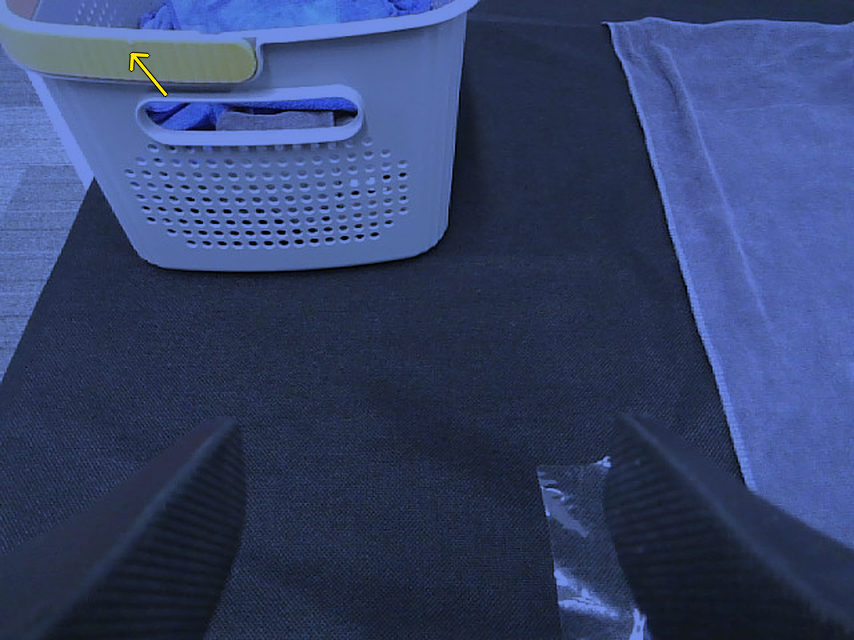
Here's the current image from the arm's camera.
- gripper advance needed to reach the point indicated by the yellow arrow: 24 cm
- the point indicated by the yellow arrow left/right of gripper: left
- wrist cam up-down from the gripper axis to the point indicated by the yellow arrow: 7 cm up
